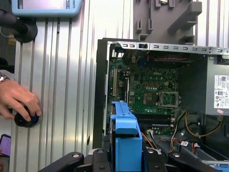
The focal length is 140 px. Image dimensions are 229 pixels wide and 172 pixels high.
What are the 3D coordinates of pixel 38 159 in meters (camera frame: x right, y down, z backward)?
(-0.252, 0.240, -0.470)

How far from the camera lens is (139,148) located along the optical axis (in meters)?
0.113

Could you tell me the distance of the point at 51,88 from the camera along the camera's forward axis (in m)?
0.477

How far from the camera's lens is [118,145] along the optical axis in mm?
112

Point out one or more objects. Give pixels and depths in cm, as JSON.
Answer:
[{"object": "black knob", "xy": [24, 120], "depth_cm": 41.6}]

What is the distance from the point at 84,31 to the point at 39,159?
0.459 meters

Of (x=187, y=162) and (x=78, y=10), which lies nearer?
(x=187, y=162)

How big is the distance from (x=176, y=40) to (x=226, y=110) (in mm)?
270

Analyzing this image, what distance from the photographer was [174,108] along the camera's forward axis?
18.68 inches

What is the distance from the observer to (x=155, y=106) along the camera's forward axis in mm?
465

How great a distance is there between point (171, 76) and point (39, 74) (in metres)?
0.442

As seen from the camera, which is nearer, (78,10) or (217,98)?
(217,98)

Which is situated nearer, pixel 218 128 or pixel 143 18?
pixel 218 128

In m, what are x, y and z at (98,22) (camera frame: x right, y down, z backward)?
(-0.052, -0.224, -0.486)

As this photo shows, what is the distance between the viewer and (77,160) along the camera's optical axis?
101 mm

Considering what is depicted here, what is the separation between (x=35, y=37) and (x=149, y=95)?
0.429m

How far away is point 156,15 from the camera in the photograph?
1.585 ft

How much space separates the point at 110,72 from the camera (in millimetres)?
462
